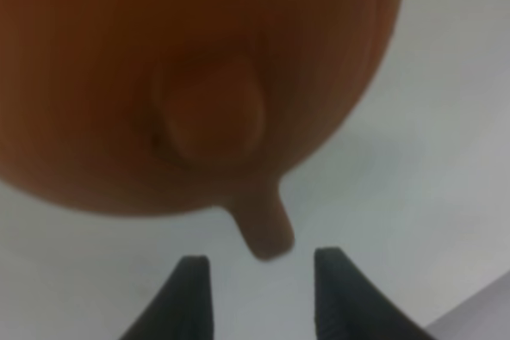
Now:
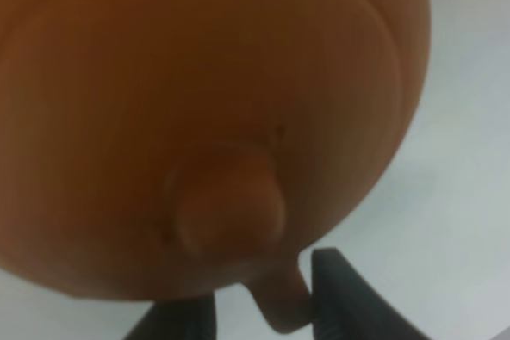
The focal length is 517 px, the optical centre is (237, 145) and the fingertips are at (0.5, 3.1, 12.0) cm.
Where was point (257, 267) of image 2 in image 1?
[239, 184]
